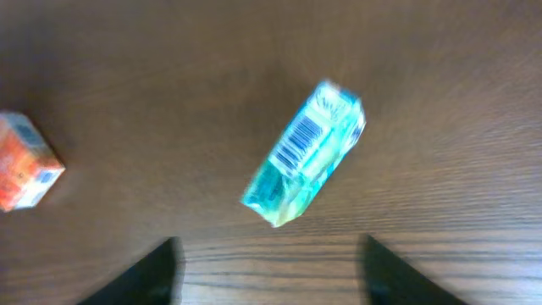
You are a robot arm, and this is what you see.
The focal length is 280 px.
### Hooking the orange tissue pack and towing it rightward across the picture would take it which way, toward the centre or away from the centre?
Options: toward the centre | away from the centre
toward the centre

### First claim: the orange tissue pack is not nearer the camera than the green packet at (323, 131). Second claim: the green packet at (323, 131) is not nearer the camera than the orange tissue pack. Which is mistaken, the second claim or the first claim?
Options: the first claim | the second claim
the second claim

### If this photo were flipped top to bottom, would the green packet at (323, 131) appear to the left or right of the orange tissue pack?
Options: left | right
right

### In a depth visualization where nearer surfaces are drawn brighter, which would appear brighter, the green packet at (323, 131) or the orange tissue pack?
Options: the orange tissue pack | the green packet
the green packet

